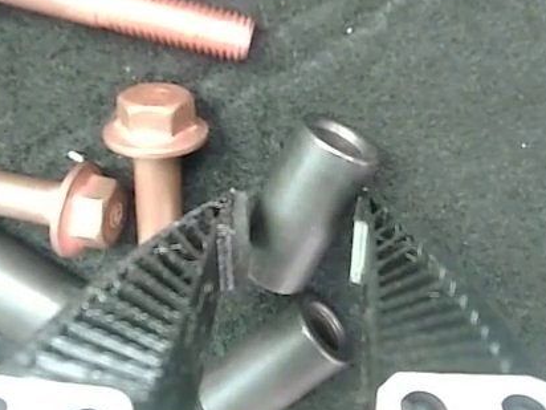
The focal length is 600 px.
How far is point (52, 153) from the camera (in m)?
0.159
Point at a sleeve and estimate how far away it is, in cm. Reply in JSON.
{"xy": [308, 194], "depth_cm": 13.4}
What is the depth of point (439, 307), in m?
0.096
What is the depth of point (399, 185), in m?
0.149
